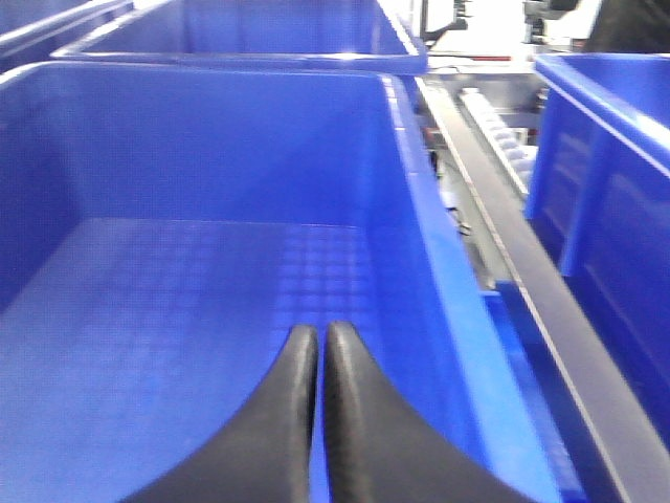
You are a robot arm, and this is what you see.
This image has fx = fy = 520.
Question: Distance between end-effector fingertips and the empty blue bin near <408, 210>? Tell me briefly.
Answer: 7.0 in from the fingertips.

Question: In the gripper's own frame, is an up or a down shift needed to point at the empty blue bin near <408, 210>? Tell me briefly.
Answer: Move the gripper down.

